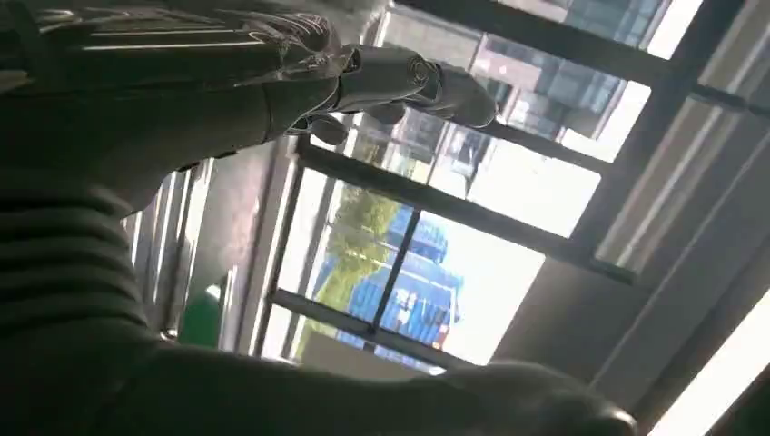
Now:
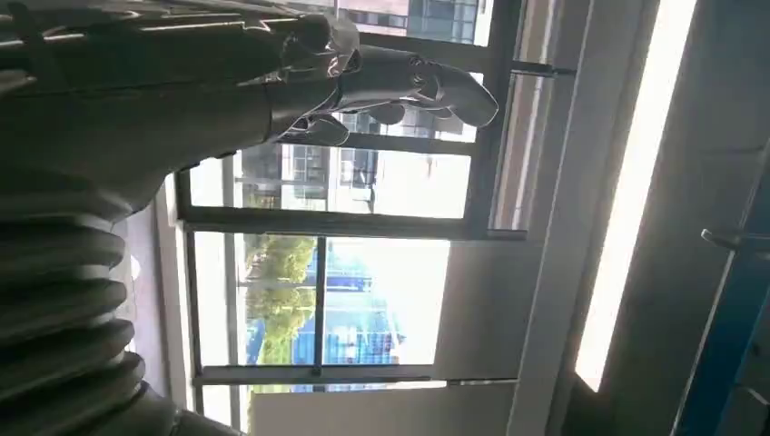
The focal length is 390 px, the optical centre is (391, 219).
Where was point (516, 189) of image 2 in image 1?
[640, 226]
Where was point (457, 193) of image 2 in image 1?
[571, 209]
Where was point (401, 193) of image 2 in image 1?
[511, 191]
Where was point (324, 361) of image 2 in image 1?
[381, 323]
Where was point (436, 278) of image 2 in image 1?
[517, 287]
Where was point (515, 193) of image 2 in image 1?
[638, 230]
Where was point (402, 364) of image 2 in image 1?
[452, 355]
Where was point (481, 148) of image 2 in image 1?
[618, 171]
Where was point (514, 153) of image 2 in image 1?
[654, 187]
